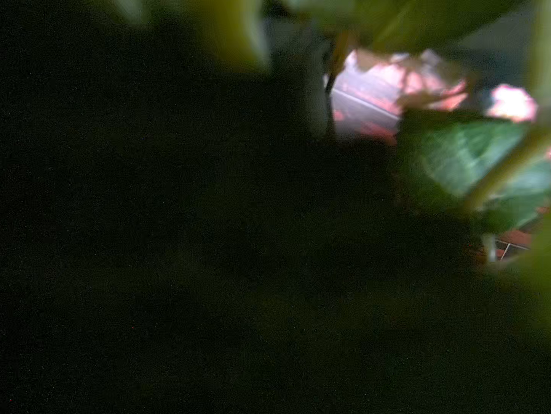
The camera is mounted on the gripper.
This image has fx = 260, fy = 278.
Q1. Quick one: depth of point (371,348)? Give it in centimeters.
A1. The depth is 9.6 cm.

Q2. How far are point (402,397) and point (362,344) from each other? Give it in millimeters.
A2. Roughly 20 mm in a straight line.

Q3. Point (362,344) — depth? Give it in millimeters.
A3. The camera is 97 mm from point (362,344).

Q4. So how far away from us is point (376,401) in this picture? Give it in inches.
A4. It's about 2.5 in away.

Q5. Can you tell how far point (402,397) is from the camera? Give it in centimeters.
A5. It's roughly 8.6 cm from the lens.

